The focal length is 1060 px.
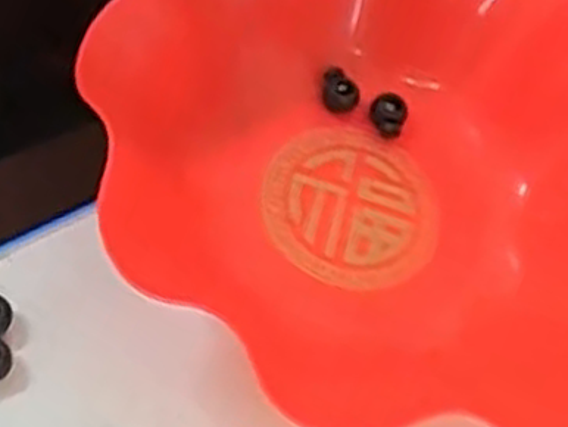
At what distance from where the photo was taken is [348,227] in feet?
1.41

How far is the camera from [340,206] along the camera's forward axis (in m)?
0.43

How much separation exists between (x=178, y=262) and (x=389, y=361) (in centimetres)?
8.9

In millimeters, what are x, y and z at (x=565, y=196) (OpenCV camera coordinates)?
(111, -7, 431)

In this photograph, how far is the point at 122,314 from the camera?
1.268ft

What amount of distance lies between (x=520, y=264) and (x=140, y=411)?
161 millimetres

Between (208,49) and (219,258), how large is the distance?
92mm

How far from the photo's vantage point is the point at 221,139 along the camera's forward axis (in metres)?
0.42

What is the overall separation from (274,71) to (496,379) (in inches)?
6.04

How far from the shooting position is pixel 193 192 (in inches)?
15.78

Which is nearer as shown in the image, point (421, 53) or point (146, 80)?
point (146, 80)

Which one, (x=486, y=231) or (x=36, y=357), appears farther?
(x=486, y=231)

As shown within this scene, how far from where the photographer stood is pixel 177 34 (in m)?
0.40

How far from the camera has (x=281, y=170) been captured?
43.3cm

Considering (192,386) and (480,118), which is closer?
(192,386)

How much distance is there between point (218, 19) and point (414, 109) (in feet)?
0.30

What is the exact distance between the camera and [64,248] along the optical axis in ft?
1.29

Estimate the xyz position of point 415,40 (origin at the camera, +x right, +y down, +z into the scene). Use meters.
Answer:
(0.055, -0.072, 0.447)

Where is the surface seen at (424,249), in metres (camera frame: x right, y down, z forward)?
(0.056, 0.014, 0.433)

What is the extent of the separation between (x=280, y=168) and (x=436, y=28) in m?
0.09

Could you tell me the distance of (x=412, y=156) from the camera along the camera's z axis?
1.473 ft
